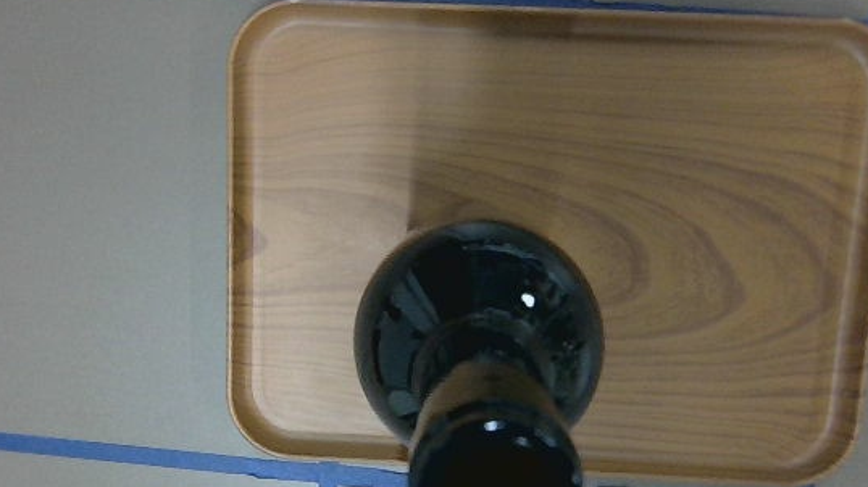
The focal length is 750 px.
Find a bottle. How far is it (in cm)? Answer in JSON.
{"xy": [478, 323], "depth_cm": 18.8}
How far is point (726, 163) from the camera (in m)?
0.355
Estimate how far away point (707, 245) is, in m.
0.361
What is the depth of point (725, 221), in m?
0.359
